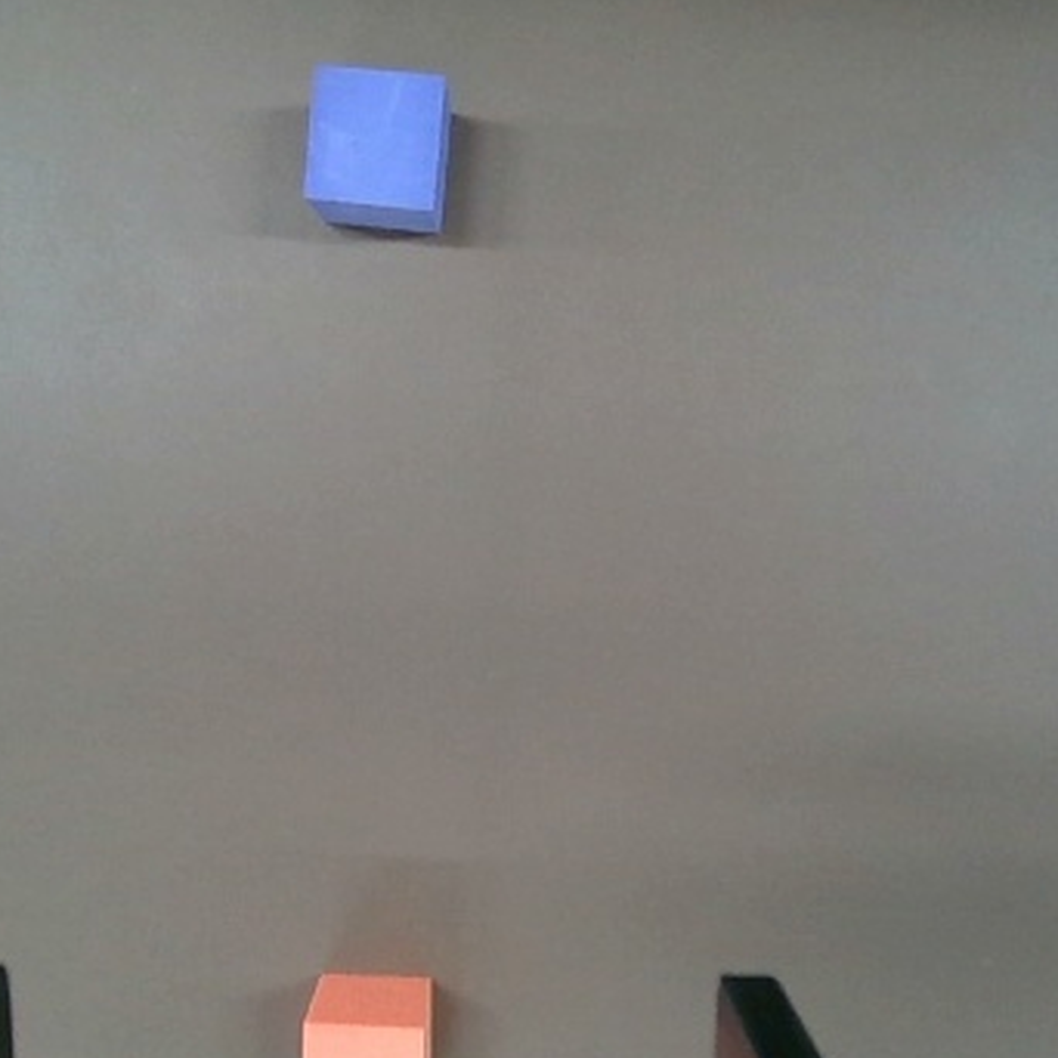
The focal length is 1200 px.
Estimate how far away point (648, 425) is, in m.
0.609
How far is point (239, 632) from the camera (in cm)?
62.6
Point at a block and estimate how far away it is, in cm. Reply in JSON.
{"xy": [366, 1034], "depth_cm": 59.1}
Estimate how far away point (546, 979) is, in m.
0.641
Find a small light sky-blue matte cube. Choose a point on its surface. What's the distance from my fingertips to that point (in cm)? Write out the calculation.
Where the fingertips would meet: pixel (374, 997), depth ≈ 16.4 cm
Small light sky-blue matte cube: pixel (378, 125), depth ≈ 54.0 cm
Forward = object depth - fingertip depth = 54.0 - 16.4 = 37.6 cm
Right of the fingertips ≈ -2.3 cm
Down from the fingertips ≈ -25.7 cm
Distance = √(forward² + right² + down²) = √(37.6² + (-2.3)² + (-25.7)²) = 45.6 cm
